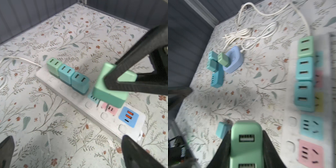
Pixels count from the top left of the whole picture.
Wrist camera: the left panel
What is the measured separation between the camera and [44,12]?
1.784 ft

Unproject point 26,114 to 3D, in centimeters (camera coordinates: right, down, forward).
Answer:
(-15.9, 7.8, 27.9)

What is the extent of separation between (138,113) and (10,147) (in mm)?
261

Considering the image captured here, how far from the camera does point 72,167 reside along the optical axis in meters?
0.231

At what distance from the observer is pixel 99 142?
0.853ft

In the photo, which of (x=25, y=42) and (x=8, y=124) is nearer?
(x=8, y=124)

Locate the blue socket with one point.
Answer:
[92, 97]

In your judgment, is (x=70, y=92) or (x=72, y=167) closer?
(x=72, y=167)

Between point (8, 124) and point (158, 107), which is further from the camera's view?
point (158, 107)

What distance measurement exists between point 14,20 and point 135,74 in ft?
1.843

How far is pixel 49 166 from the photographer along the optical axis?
8.95 inches

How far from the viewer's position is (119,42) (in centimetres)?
44.6

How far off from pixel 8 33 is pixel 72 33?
305mm

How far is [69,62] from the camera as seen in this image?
38.3cm

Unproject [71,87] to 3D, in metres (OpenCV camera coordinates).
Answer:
(-0.035, 0.008, 0.294)

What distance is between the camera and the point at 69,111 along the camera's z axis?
0.954 feet

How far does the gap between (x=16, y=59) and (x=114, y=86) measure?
1.301 ft

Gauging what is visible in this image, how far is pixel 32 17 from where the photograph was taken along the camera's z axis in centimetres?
50.7

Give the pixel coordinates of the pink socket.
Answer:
(112,109)
